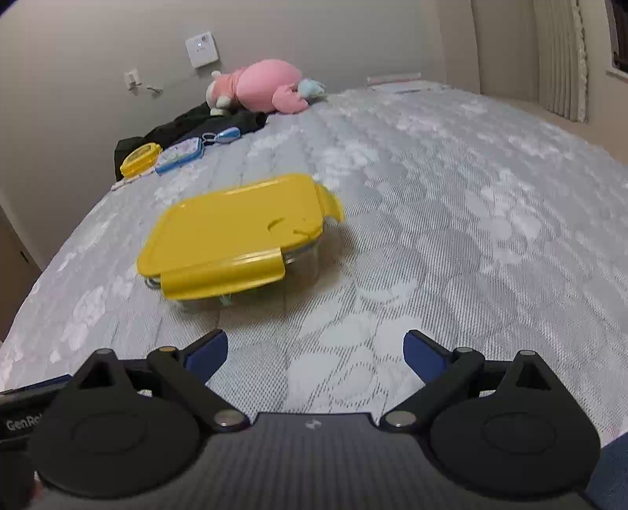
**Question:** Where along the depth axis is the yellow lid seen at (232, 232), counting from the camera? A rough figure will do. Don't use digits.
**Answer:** eleven inches

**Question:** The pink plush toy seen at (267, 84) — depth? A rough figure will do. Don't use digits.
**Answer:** thirty-six inches

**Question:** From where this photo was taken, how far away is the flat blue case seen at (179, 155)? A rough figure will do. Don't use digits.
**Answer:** twenty-nine inches

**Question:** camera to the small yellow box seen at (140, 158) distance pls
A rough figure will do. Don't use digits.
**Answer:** thirty-one inches

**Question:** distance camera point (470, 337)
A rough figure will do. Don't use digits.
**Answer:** eight inches

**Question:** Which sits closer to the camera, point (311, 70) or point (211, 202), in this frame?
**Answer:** point (211, 202)

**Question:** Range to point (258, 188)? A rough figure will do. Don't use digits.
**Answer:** thirteen inches

